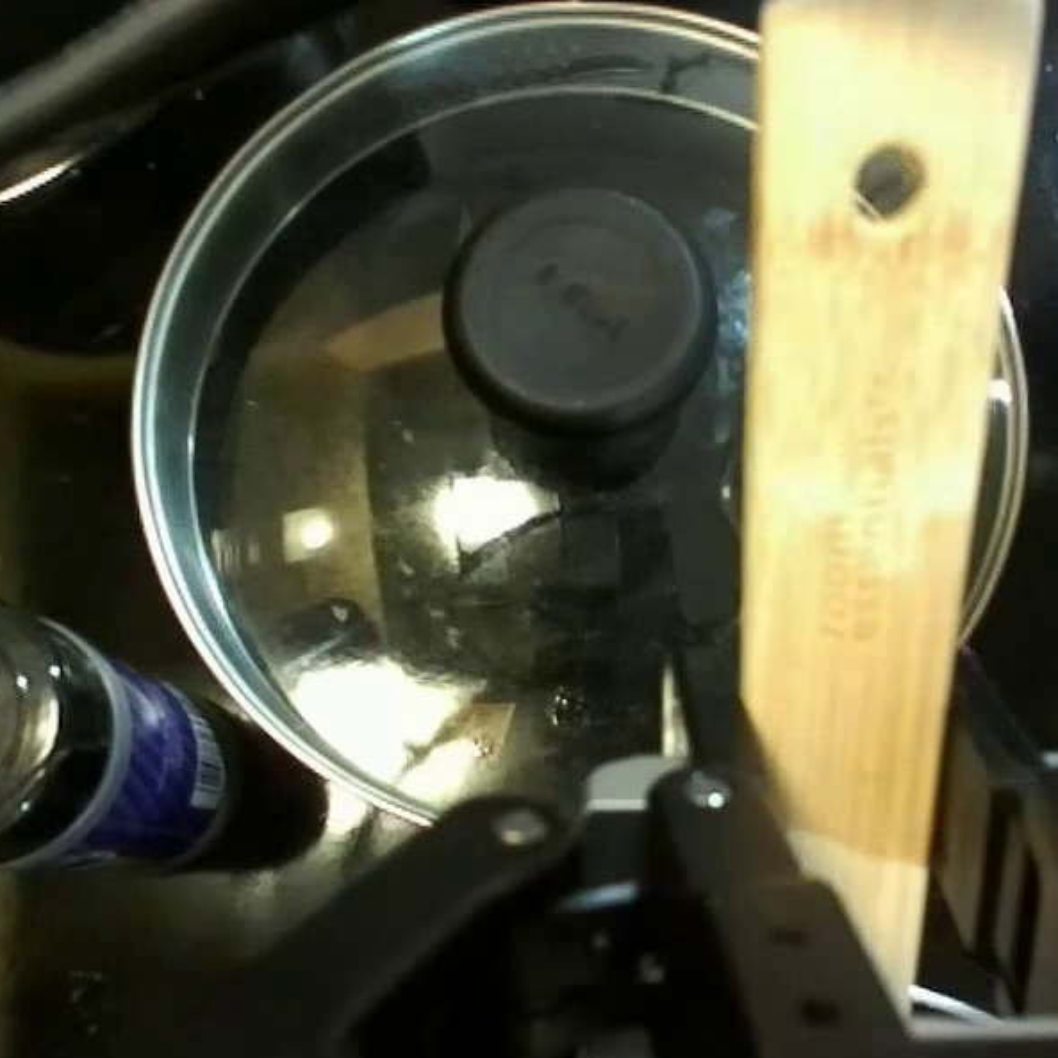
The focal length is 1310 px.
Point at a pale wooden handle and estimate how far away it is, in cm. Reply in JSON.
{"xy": [900, 49], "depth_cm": 12.2}
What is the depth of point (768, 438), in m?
0.140
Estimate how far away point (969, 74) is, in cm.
12.2
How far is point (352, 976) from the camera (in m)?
0.100
